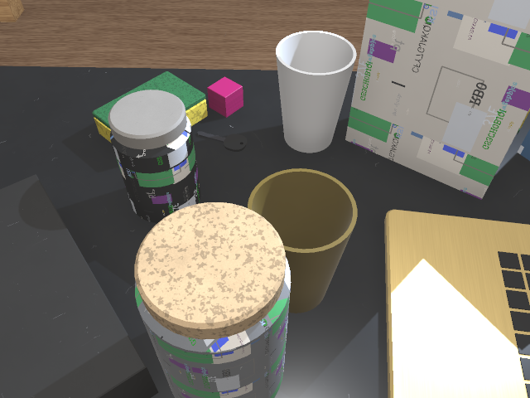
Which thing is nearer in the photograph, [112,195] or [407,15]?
[407,15]

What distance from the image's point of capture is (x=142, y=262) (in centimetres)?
24.4

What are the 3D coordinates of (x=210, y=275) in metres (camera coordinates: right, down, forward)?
(-0.027, 0.038, 0.239)

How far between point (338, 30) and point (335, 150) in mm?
1913

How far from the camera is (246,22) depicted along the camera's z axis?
7.540 feet

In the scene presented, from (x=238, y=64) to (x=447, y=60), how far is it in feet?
5.759

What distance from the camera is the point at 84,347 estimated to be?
12.49 inches

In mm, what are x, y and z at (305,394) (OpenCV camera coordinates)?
(29, 141, 345)

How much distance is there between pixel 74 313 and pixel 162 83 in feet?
0.966

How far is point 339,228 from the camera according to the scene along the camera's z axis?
1.171ft

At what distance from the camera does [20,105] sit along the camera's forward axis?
22.14 inches

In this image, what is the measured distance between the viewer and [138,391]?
1.065 feet

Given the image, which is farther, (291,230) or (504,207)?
(504,207)

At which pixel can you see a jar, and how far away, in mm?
(215,301), 230 mm

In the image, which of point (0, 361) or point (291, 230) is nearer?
point (0, 361)

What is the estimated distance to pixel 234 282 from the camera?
0.776 feet

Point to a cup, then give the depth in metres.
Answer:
(312, 91), 0.440 metres

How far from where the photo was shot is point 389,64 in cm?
43.2

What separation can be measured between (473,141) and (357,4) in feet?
7.260
